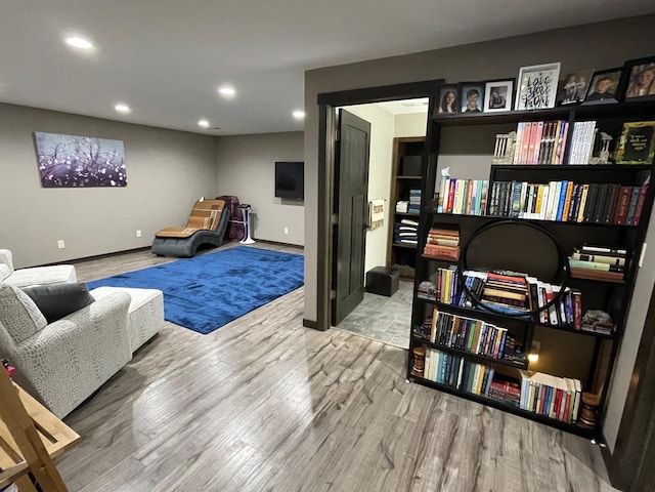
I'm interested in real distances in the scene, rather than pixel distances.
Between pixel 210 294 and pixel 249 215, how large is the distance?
3432 millimetres

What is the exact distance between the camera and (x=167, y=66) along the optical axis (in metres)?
2.56

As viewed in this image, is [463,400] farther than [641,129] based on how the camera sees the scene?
Yes

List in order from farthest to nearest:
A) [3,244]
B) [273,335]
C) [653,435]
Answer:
[3,244], [273,335], [653,435]

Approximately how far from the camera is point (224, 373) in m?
2.36

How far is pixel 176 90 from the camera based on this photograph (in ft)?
10.9

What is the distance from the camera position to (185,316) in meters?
3.25

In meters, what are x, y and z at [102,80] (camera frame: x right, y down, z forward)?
(-2.08, -1.53, 2.98)

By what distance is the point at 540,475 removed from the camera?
1.59m

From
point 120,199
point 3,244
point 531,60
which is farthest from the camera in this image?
point 120,199

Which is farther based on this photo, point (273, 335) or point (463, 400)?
point (273, 335)

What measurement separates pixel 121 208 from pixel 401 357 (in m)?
5.37

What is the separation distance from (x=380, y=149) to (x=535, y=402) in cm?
297

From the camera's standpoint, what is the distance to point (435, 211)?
81.3 inches

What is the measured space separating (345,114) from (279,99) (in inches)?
48.1

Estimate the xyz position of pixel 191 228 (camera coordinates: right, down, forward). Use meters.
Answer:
(-2.62, -0.35, 6.19)

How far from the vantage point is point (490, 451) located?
1720mm

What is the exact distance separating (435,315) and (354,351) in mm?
851

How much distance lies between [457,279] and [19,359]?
243cm

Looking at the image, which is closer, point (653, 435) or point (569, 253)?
point (653, 435)

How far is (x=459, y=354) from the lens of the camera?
210 centimetres

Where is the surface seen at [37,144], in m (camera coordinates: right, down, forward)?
(-4.03, -1.41, 4.46)

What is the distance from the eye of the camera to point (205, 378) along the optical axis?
2.30m
